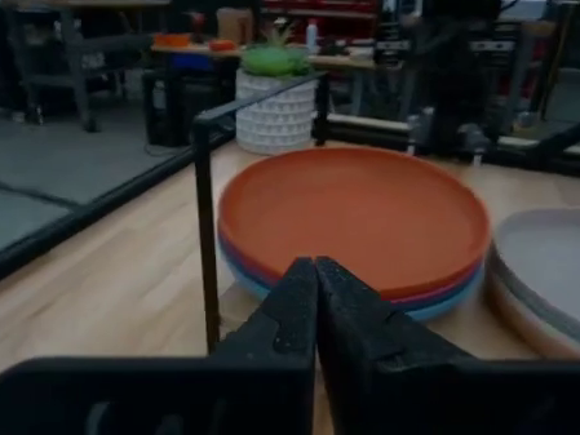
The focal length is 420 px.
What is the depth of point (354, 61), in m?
2.64
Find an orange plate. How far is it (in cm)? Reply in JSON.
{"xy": [359, 204], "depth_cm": 34.4}
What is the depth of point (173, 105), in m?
2.95
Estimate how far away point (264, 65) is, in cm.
62.0
